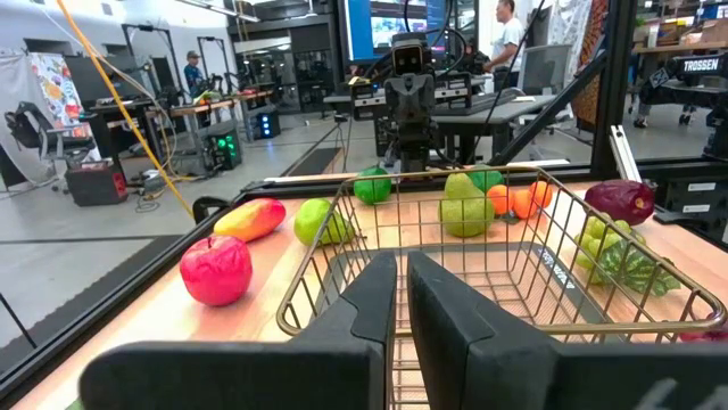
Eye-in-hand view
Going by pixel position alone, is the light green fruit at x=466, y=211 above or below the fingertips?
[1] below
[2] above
2

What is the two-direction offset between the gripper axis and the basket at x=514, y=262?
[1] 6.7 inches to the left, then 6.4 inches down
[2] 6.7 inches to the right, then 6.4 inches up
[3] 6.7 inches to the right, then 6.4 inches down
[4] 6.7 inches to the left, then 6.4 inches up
3

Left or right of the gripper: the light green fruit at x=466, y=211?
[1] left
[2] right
2

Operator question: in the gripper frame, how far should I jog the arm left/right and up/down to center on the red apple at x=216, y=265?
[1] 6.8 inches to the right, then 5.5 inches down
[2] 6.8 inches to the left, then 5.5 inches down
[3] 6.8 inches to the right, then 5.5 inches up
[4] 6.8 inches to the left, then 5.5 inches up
2

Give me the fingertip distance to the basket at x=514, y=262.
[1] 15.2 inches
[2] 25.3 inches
1

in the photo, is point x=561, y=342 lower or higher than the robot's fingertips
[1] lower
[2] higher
1

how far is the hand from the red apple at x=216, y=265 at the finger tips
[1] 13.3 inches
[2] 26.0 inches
1

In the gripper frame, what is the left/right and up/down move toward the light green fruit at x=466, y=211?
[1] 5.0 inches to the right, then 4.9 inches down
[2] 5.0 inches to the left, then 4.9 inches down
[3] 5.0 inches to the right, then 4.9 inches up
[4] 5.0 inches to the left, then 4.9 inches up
1

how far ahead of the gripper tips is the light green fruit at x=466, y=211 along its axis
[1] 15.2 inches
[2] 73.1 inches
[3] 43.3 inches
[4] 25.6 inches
1

